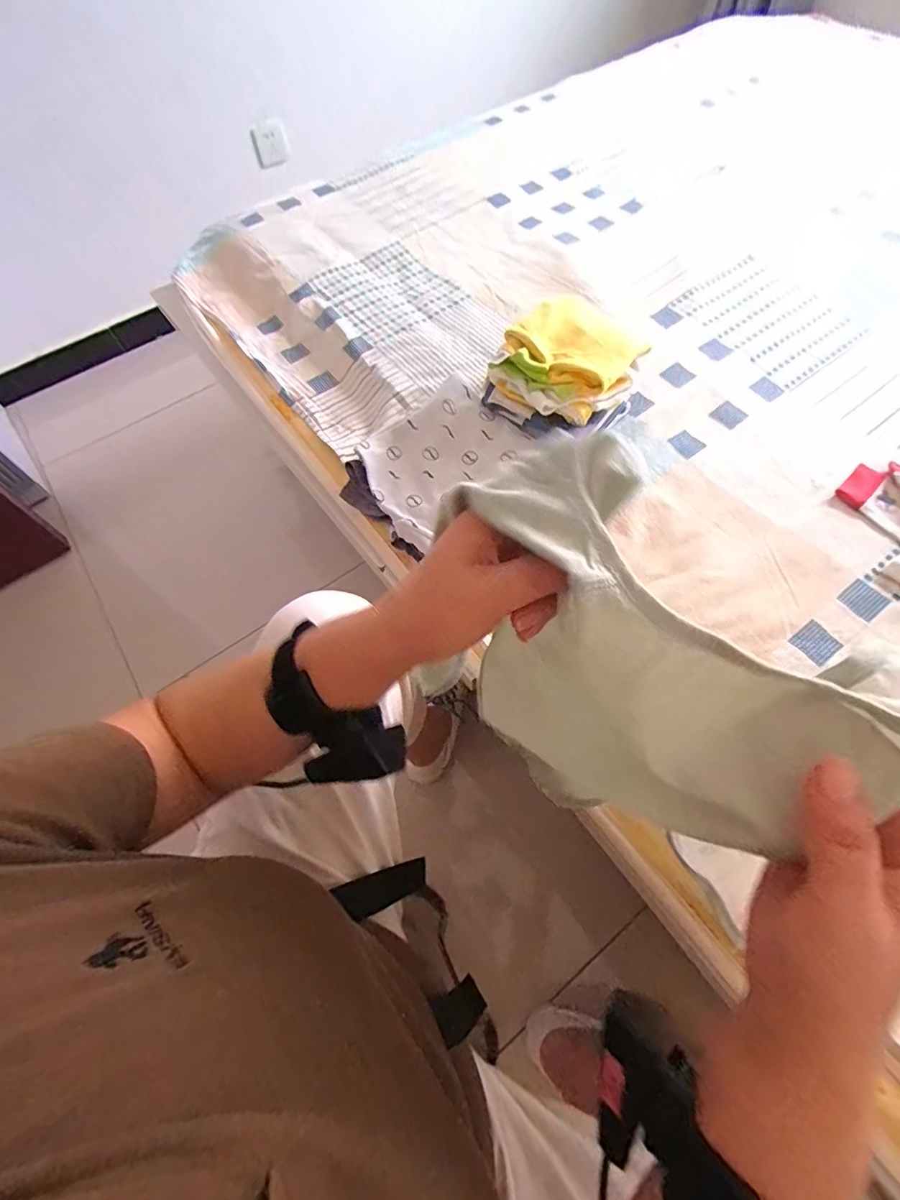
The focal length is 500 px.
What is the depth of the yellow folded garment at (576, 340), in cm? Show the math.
Edges: (522, 317), (615, 384)
True size ≈ 12.6 cm
Size in the image = √((615 − 522)² + (384 − 317)²) = 115 px
Depth = focal length × true size / size in the image = 500 × 12.6 / 115 = 54.8 cm
